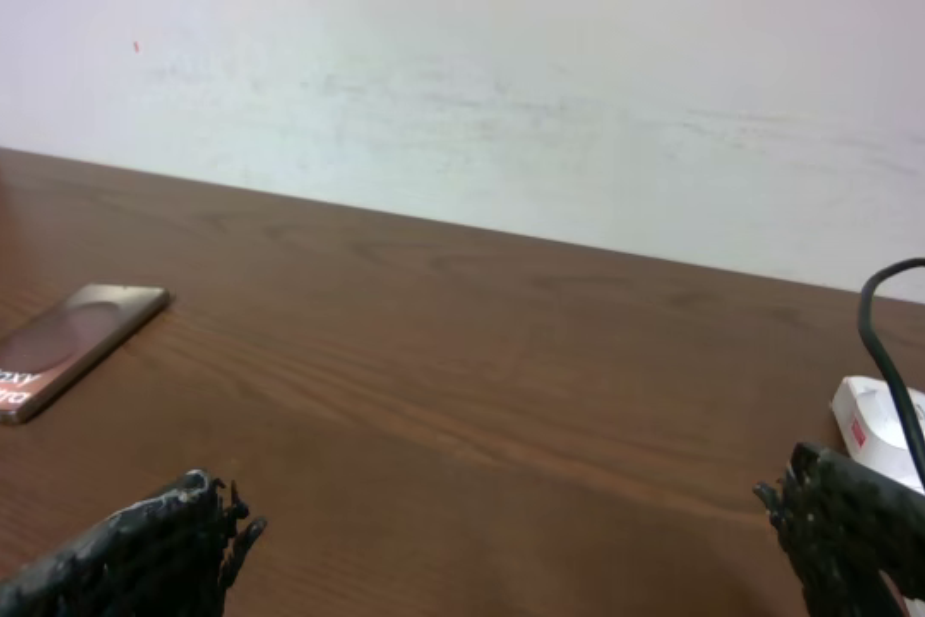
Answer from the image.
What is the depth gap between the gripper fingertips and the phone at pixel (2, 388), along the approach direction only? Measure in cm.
22.3 centimeters
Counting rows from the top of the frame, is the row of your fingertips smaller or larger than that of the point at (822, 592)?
smaller
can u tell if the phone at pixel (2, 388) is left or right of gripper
left
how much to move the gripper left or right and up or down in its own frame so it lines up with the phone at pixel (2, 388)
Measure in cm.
left: 31.0 centimeters / down: 12.2 centimeters
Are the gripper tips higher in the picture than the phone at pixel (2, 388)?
no
